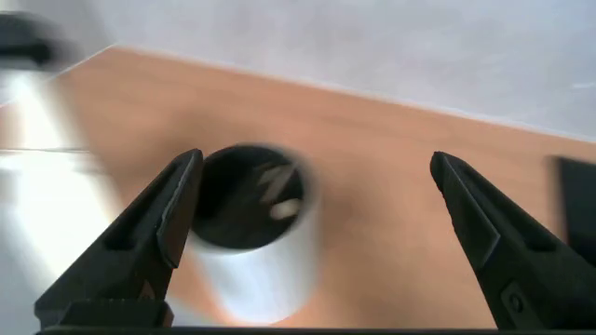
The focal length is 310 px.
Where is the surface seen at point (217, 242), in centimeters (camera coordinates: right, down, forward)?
(-7.4, 7.1, 28.7)

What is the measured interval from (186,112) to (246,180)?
0.555 metres

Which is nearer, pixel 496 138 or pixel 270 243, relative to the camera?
pixel 270 243

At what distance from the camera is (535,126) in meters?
0.662

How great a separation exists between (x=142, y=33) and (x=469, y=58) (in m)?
0.961

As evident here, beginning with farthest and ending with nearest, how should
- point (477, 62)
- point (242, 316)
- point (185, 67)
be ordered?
point (185, 67) > point (477, 62) > point (242, 316)

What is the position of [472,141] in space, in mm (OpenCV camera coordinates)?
(393, -58, 671)

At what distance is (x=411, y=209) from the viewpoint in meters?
0.548

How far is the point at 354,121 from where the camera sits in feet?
2.403

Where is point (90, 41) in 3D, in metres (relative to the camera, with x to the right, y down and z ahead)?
(-0.679, -0.419, 0.995)

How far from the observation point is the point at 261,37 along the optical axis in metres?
0.804

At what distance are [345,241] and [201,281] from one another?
0.239 meters

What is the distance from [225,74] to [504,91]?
0.713 meters

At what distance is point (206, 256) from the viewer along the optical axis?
28.1 centimetres

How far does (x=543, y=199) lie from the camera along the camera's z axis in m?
0.546

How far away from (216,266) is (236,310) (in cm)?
11.5

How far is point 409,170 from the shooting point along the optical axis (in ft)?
2.024

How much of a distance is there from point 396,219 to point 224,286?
0.332 metres

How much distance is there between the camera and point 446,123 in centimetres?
69.8

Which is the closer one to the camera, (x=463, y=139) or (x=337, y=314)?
(x=337, y=314)

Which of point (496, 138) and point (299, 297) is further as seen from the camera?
point (496, 138)

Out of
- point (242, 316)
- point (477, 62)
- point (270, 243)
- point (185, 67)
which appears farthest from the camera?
point (185, 67)

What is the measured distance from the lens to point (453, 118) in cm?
69.9
